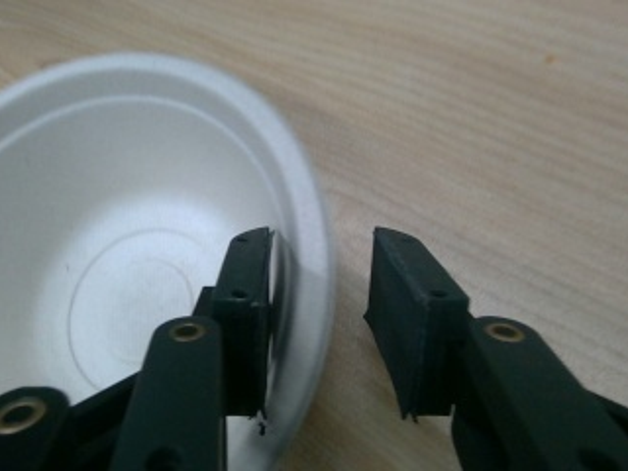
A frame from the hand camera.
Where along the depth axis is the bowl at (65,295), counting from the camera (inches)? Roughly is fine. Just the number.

6

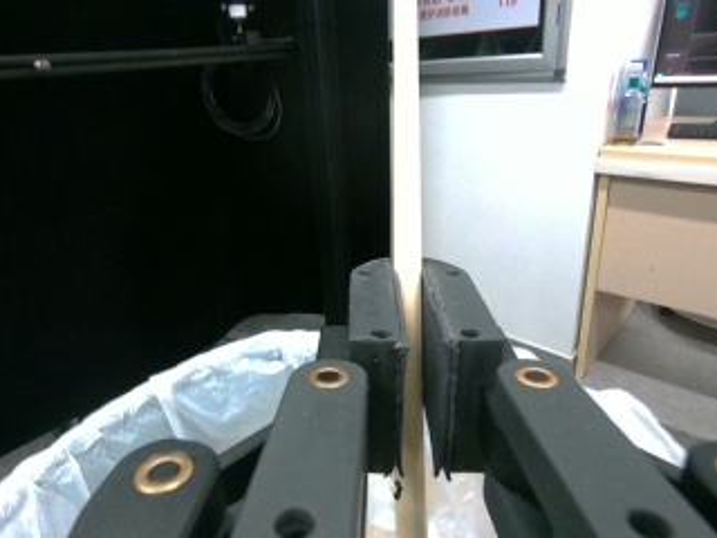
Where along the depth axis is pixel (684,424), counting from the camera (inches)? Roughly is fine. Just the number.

53

